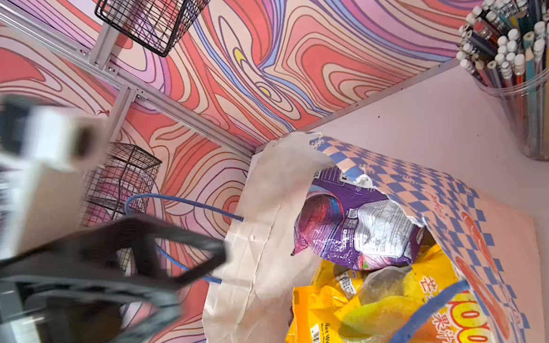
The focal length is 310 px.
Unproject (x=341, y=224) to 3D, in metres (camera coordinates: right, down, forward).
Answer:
(0.065, 0.049, 0.299)

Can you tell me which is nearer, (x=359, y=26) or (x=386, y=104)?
(x=359, y=26)

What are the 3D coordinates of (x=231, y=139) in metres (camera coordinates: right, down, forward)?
(-0.130, -0.090, 1.017)

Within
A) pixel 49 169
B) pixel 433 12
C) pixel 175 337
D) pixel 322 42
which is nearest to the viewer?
pixel 49 169

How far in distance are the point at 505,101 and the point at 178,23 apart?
1.455ft

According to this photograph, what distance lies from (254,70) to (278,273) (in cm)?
48.8

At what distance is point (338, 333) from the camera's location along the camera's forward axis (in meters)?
0.236

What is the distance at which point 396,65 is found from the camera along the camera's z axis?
60.6cm

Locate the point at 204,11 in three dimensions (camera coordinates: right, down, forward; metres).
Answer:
(-0.132, -0.285, 0.649)

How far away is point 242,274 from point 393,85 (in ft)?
1.588

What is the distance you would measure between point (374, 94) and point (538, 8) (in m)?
0.427

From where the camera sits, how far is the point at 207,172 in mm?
981

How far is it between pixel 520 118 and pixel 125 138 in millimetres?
846

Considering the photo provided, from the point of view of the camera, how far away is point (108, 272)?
169 mm

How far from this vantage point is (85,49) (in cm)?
82.7

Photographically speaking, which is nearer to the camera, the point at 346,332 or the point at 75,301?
the point at 75,301

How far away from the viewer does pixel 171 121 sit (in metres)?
0.946

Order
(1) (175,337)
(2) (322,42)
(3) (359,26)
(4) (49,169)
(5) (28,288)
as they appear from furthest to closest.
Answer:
(1) (175,337), (2) (322,42), (3) (359,26), (4) (49,169), (5) (28,288)

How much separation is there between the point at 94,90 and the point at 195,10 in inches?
15.78

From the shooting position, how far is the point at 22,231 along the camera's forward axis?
0.195m

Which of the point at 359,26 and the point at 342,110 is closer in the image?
the point at 359,26

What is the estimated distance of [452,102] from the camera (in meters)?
0.496

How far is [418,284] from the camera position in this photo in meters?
0.218
